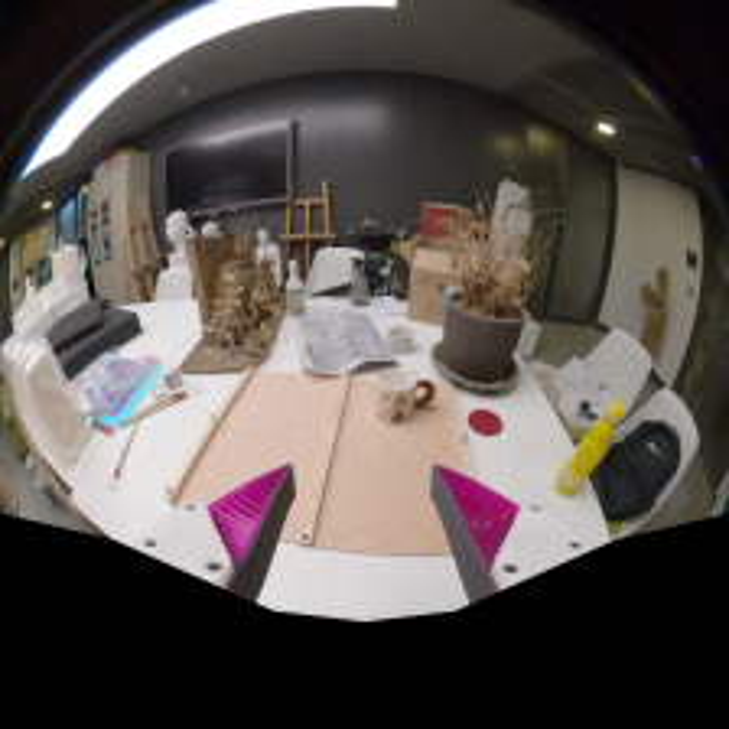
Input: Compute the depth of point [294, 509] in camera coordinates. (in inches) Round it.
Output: About 17 in
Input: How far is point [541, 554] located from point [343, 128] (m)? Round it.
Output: About 2.94 m
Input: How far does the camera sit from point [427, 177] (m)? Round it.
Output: About 2.22 m
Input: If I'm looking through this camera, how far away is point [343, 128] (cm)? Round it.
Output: About 194 cm
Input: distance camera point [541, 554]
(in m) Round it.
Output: About 0.06 m
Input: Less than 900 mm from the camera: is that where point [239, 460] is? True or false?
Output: True
